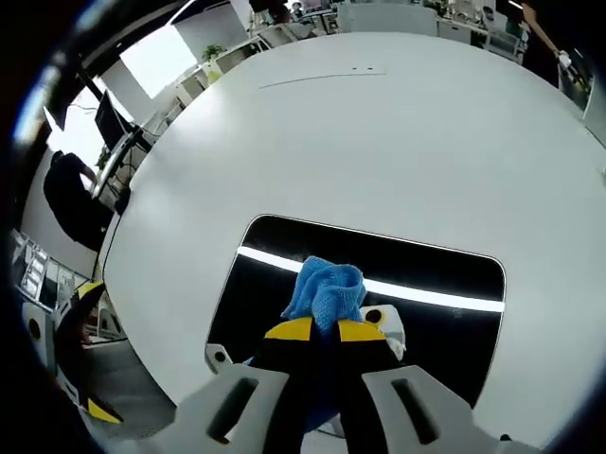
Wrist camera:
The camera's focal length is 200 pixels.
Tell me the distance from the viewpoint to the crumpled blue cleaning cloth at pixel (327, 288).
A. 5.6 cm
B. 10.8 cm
B

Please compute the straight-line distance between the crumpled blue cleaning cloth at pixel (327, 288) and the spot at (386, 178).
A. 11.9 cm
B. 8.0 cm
A

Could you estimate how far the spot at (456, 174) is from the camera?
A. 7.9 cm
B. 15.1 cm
B

